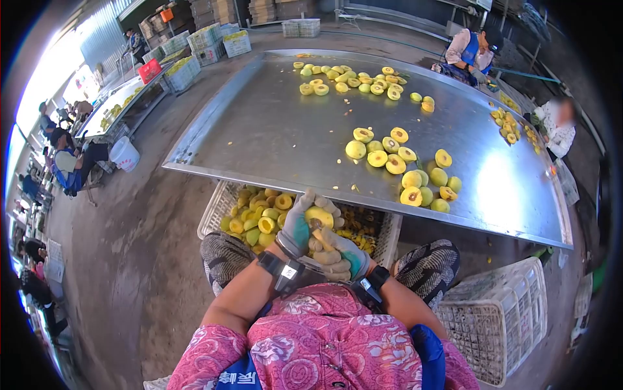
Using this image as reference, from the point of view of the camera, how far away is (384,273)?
0.375m

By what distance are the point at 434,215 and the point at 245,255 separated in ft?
1.721

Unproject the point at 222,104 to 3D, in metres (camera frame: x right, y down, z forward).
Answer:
(-0.425, -0.476, 0.822)

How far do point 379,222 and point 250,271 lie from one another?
71.0cm

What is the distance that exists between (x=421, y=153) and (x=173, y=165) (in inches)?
35.46

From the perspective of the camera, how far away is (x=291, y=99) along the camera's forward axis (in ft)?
2.653

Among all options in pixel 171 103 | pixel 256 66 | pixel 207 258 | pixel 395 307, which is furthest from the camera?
pixel 171 103

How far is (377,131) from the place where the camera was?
66.6 cm

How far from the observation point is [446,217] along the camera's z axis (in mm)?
452

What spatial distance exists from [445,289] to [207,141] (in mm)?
947

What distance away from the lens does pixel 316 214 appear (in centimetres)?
39.1

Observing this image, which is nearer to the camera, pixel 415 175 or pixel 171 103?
pixel 415 175

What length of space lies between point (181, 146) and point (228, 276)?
1.885 feet

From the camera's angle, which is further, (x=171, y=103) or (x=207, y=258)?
(x=171, y=103)

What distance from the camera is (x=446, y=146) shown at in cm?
63.0

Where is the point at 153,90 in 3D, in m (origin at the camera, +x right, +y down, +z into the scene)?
(-2.080, -1.480, 1.709)

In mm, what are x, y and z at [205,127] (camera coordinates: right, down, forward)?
(-461, -329, 752)

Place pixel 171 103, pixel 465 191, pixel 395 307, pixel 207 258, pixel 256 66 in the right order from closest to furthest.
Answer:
pixel 395 307 < pixel 207 258 < pixel 465 191 < pixel 256 66 < pixel 171 103

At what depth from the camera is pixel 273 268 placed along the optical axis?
1.209 ft

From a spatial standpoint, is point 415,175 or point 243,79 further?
point 243,79

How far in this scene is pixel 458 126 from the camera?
2.280ft

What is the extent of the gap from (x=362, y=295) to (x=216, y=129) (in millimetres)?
809

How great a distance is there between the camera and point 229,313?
0.306 meters
